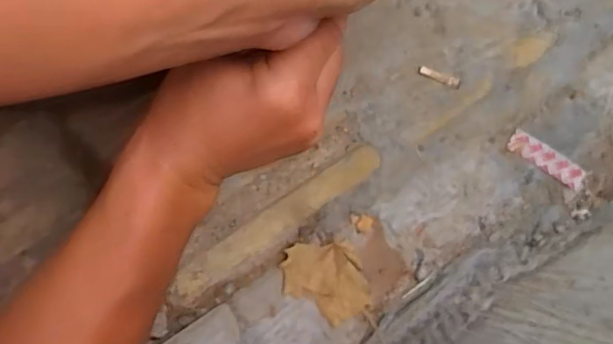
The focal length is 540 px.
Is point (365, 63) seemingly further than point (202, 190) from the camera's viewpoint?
Yes

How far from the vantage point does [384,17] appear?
52.8cm

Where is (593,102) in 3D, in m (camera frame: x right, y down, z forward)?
(0.281, -0.068, 0.514)

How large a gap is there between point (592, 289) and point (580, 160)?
0.128 metres

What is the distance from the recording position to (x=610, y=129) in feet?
1.671

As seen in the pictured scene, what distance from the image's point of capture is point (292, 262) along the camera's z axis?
0.498 m

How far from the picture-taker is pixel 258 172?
1.672 feet

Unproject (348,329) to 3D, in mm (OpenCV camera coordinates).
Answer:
(39, 142, 488)

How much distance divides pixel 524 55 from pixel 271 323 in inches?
13.95

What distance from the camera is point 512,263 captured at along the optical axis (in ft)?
1.556

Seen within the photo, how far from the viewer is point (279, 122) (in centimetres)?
25.4

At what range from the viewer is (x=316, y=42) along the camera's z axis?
24.7cm

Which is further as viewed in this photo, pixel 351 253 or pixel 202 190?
pixel 351 253

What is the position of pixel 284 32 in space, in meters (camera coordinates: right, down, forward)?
(-0.008, -0.053, 0.207)

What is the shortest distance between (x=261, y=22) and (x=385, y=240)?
341 millimetres

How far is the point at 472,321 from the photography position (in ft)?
1.501

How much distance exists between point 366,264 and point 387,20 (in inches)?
9.40

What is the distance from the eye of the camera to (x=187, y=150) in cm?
26.3

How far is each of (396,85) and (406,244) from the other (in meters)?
0.154

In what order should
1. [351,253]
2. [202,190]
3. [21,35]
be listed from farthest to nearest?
[351,253]
[202,190]
[21,35]

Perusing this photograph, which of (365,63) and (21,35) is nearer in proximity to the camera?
(21,35)

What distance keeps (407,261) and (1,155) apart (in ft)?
1.291

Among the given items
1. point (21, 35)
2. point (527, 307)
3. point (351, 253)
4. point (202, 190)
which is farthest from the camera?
point (351, 253)
